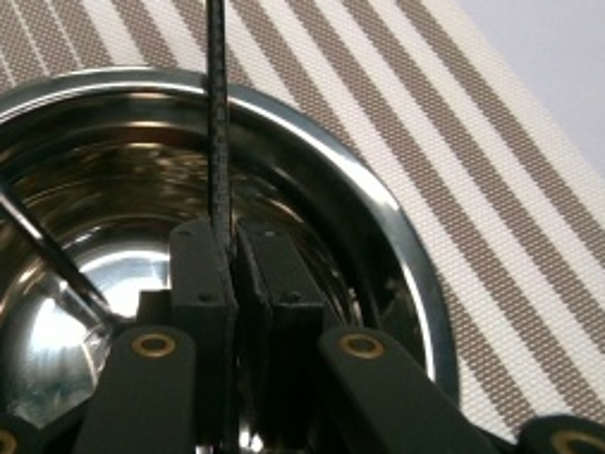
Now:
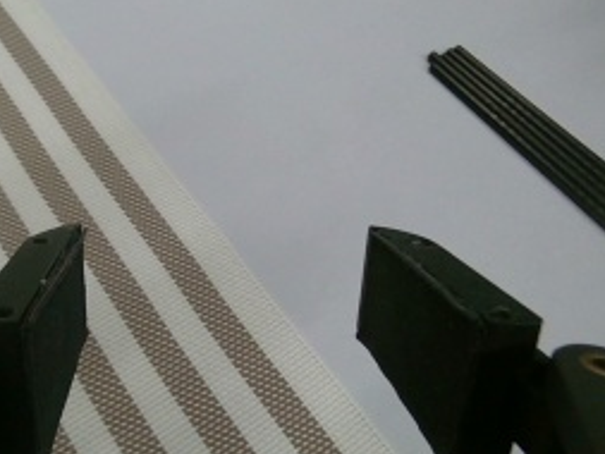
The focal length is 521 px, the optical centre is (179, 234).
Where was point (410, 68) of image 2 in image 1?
out of view
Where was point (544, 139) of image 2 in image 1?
out of view
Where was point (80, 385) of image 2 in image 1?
[428, 208]
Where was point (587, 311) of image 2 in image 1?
out of view
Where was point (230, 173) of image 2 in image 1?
[539, 50]
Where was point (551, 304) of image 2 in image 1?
out of view
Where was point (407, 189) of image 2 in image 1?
out of view
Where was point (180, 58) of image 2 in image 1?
out of view
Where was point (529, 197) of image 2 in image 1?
out of view
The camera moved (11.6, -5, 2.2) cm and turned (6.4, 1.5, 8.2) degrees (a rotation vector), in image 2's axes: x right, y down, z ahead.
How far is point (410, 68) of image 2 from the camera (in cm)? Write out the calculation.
Same point in image 1: out of view, so can't triangulate
Estimated depth ≈ 24.6 cm
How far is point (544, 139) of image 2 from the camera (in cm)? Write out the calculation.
Same point in image 1: out of view, so can't triangulate
Estimated depth ≈ 22.5 cm
